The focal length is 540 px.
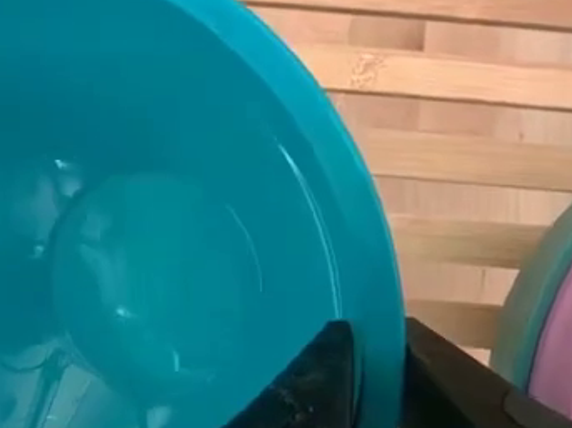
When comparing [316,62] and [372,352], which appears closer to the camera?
[372,352]

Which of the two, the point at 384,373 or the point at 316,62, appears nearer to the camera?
the point at 384,373

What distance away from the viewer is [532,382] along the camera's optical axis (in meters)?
0.093

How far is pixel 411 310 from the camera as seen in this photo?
167mm

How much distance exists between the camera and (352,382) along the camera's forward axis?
8.5cm

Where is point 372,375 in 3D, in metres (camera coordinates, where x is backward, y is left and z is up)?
(-0.091, -0.015, -0.028)

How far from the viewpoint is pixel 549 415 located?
0.207 ft

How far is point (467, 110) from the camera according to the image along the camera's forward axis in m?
0.176

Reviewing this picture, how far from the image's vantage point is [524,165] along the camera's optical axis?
0.553ft

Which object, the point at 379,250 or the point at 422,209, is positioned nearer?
the point at 379,250

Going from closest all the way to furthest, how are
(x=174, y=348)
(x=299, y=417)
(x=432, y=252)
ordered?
(x=299, y=417), (x=174, y=348), (x=432, y=252)

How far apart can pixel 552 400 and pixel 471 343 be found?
3.23 inches

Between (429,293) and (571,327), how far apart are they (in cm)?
8.0

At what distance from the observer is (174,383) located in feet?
0.443

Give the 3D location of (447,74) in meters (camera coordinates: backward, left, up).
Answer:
(-0.173, -0.052, 0.045)

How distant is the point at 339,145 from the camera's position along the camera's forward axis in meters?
0.094

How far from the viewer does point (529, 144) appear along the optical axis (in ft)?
0.556

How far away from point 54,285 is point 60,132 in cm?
3.9

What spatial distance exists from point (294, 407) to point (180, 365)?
0.075 meters

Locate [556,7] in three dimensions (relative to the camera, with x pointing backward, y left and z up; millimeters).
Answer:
(-172, -87, 66)

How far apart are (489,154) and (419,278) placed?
46 millimetres

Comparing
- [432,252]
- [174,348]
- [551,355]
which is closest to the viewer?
[551,355]

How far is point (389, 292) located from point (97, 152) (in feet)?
0.272
